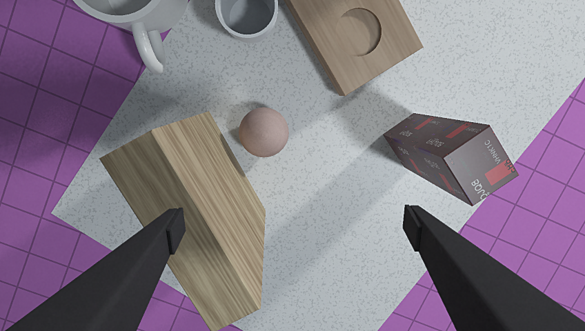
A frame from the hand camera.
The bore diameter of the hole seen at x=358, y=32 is 1.5 inches.
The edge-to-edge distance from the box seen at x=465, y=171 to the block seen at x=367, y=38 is 2.0 inches.
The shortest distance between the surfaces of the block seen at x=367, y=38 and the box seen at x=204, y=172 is 4.2 inches.
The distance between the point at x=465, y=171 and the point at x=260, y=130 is 6.1 inches.
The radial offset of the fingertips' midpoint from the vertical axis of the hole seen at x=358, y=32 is 4.7 inches.
